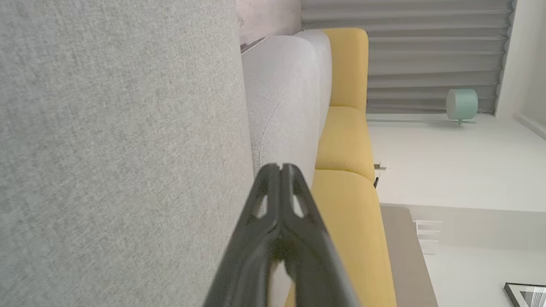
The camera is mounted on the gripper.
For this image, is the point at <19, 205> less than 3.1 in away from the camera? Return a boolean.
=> false
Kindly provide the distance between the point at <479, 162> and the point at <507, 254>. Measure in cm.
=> ~78.8 cm
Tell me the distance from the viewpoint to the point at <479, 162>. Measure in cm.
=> The depth is 251.4 cm.
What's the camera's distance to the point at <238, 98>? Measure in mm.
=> I'd estimate 344 mm.
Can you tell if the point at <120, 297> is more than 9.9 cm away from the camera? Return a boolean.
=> true
